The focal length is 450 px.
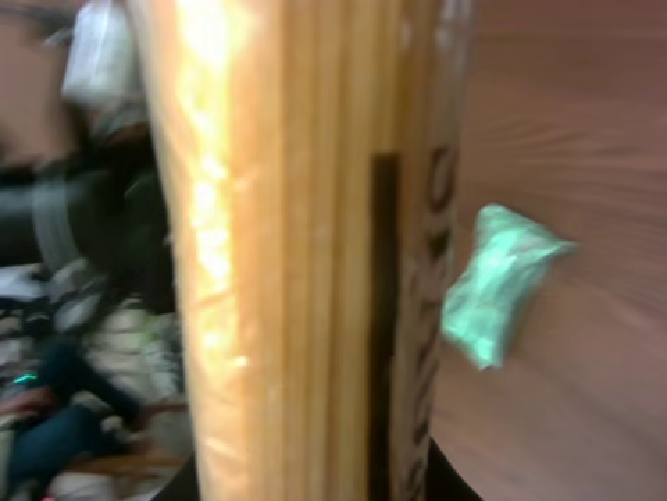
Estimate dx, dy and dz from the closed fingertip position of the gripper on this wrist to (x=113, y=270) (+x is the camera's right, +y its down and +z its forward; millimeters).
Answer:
(-97, -25, 105)

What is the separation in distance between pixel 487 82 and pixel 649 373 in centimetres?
33.2

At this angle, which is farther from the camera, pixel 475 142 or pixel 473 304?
pixel 475 142

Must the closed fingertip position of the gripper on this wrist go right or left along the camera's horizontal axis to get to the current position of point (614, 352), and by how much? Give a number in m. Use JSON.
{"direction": "right", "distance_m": 0.218}

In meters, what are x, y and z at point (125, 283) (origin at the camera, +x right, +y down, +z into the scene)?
(-0.094, 0.015, 0.201)

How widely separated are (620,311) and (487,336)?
103 mm

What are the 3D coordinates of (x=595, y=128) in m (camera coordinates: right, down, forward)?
(0.233, -0.108, 0.405)

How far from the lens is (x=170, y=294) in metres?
0.198

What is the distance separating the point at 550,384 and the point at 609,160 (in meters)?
0.196

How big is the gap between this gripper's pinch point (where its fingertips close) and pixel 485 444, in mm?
364

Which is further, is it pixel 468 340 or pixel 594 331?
pixel 468 340

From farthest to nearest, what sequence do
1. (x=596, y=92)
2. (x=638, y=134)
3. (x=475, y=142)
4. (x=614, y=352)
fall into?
(x=475, y=142), (x=596, y=92), (x=638, y=134), (x=614, y=352)

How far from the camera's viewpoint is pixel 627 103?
1.282ft

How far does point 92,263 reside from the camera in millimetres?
202

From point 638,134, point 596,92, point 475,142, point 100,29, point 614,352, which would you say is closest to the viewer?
point 100,29

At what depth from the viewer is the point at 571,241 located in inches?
15.53

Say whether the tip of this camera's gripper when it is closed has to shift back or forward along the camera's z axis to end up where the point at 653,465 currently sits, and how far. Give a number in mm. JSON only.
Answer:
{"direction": "forward", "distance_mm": 221}

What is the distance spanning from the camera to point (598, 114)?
0.406m

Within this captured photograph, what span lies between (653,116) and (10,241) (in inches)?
18.07

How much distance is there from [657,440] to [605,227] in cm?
16.2

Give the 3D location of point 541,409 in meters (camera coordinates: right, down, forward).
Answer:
(0.172, 0.132, 0.377)

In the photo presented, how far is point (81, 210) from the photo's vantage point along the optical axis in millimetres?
197

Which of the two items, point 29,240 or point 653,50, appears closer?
point 29,240

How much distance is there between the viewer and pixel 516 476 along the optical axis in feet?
1.240

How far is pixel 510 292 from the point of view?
397 mm

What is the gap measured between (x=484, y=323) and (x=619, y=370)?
0.104m

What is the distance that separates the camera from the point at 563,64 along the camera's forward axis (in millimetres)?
443
